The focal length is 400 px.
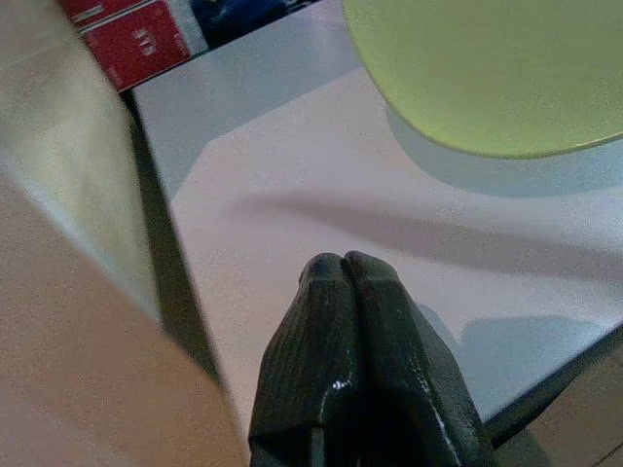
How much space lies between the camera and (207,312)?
0.214 metres

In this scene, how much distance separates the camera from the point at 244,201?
28.4 centimetres

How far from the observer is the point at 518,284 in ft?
0.536

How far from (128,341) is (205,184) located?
0.132m

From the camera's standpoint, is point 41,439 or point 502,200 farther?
point 41,439

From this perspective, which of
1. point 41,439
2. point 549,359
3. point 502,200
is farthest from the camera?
point 41,439

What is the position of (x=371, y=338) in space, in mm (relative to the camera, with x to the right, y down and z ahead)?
(9, 17, 65)

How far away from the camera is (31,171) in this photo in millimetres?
220

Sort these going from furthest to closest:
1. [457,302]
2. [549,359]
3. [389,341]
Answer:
[457,302] → [549,359] → [389,341]

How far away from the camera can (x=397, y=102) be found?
199mm

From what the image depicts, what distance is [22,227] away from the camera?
201 mm

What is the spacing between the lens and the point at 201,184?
0.327 meters

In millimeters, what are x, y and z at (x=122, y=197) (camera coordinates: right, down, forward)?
(-180, -34, 369)

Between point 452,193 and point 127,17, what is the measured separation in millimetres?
691

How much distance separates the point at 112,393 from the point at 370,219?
0.735ft

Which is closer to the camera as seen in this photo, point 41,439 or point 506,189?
point 506,189

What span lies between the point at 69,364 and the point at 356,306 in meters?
0.258

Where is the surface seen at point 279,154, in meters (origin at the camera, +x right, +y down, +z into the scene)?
(-0.029, -0.065, 0.320)

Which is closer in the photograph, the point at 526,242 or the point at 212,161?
the point at 526,242

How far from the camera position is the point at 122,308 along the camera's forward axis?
252 millimetres

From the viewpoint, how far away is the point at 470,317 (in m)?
0.160

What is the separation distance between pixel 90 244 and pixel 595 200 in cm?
27.2
